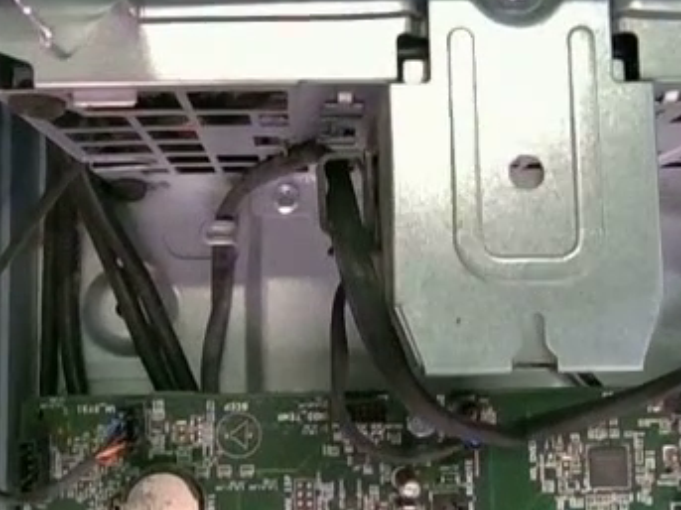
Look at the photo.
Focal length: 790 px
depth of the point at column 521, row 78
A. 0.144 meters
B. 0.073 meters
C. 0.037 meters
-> A
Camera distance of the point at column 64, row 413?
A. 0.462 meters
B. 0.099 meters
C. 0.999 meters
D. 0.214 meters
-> D
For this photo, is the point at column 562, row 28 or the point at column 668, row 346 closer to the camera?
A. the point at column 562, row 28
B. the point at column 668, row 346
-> A
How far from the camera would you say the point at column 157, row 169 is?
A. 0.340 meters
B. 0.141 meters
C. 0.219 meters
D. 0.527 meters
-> C
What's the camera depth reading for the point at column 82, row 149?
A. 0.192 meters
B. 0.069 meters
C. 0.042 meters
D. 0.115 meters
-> A
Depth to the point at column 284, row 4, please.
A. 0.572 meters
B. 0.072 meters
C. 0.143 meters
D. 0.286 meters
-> C
